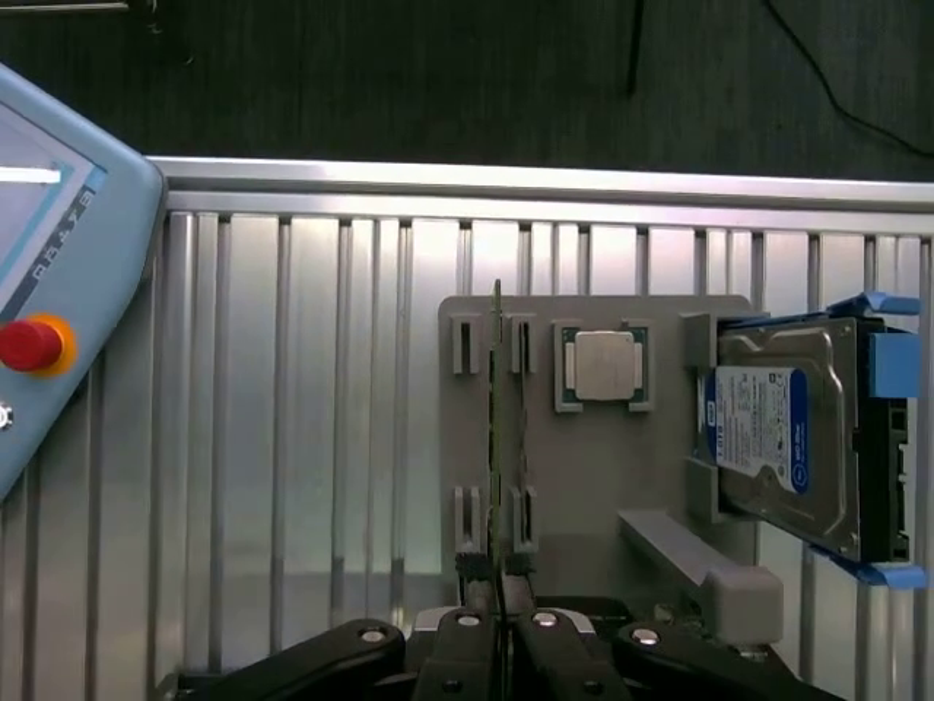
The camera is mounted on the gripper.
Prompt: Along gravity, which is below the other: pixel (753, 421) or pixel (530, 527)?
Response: pixel (530, 527)

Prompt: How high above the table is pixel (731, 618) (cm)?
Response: 14.5 cm

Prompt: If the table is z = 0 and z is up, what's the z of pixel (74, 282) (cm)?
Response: 3.9 cm

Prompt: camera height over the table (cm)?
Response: 38.2 cm

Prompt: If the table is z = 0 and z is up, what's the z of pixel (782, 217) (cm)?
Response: 0.0 cm

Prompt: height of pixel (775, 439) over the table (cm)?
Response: 10.1 cm

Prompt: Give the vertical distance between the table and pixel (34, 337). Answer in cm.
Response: 5.9 cm

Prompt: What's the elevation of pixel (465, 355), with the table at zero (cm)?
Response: 2.0 cm

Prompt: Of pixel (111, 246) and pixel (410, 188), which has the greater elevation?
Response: pixel (111, 246)

